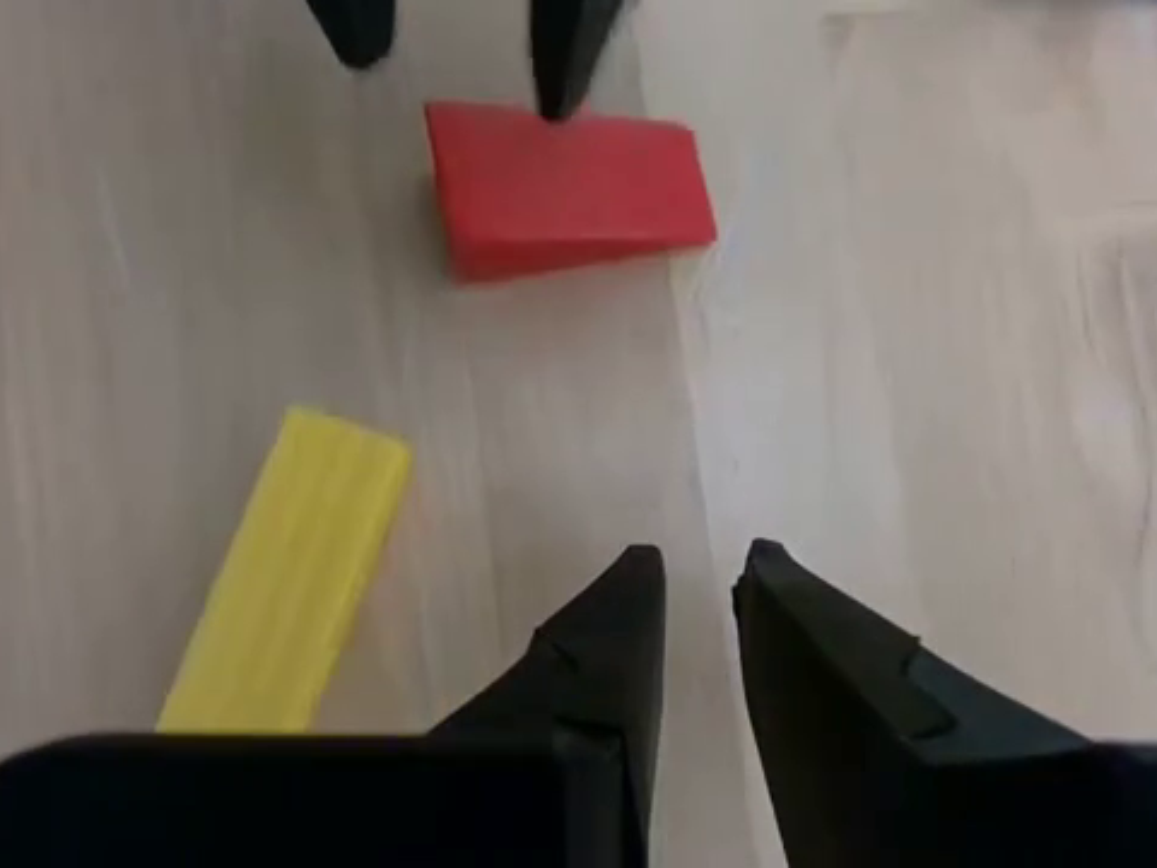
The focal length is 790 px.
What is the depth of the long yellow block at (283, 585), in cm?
14.7
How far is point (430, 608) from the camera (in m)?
0.163
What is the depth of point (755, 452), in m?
0.177
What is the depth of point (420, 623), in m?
0.162
